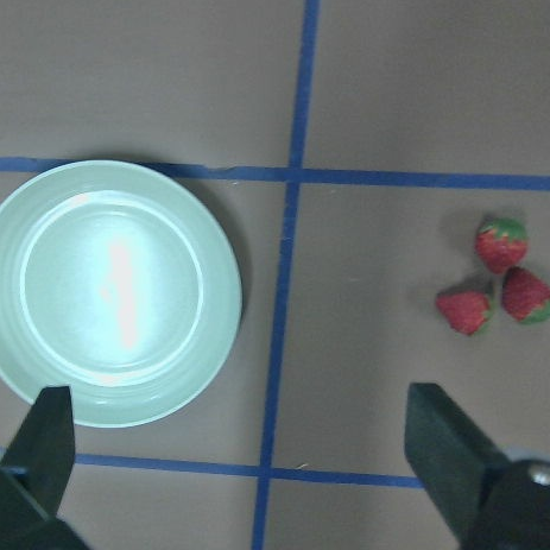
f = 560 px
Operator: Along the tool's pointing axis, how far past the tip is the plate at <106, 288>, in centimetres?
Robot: 25.3
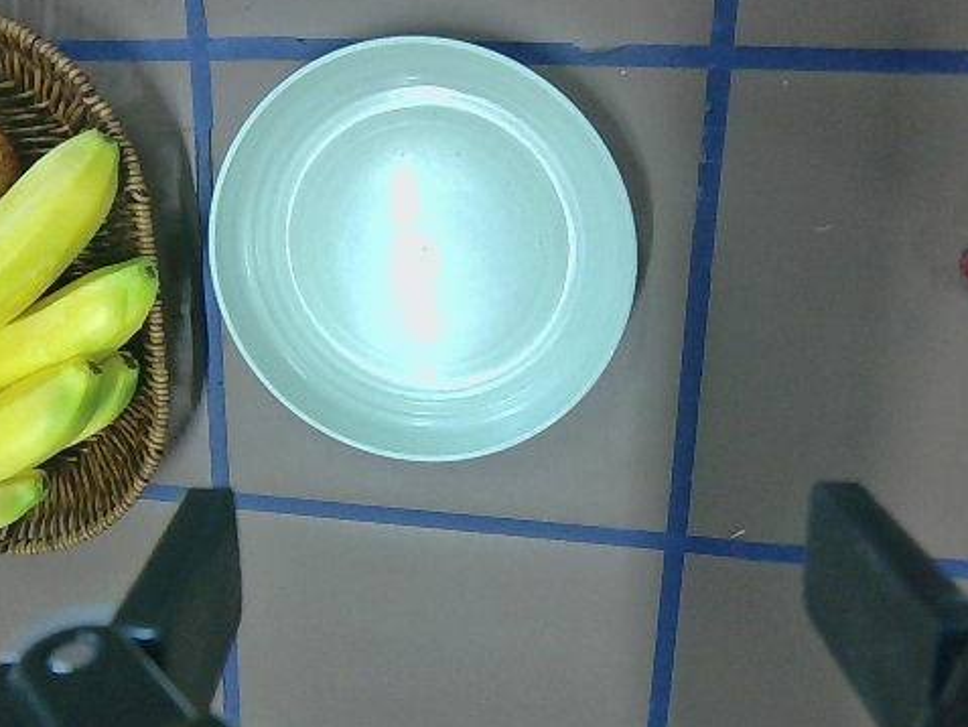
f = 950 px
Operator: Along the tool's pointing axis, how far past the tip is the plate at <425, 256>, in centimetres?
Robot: 29.3
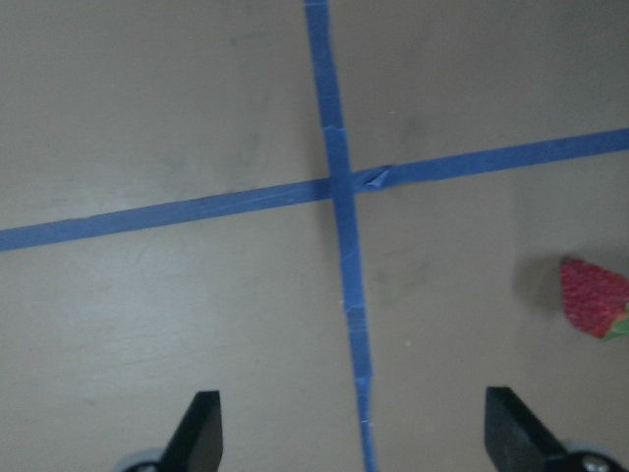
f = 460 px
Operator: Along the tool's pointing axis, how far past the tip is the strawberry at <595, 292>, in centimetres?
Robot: 4.9
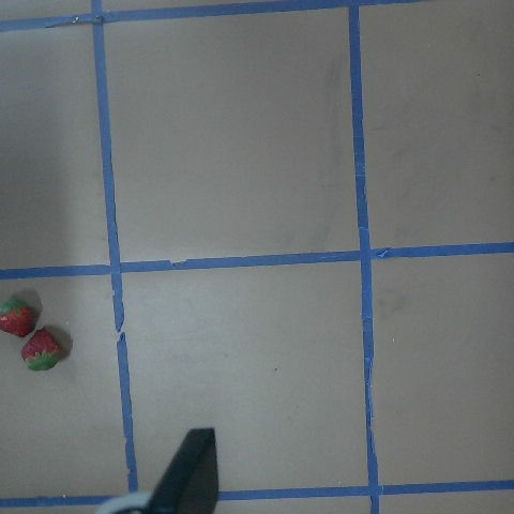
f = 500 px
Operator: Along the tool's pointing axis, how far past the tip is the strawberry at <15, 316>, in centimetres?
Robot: 30.0
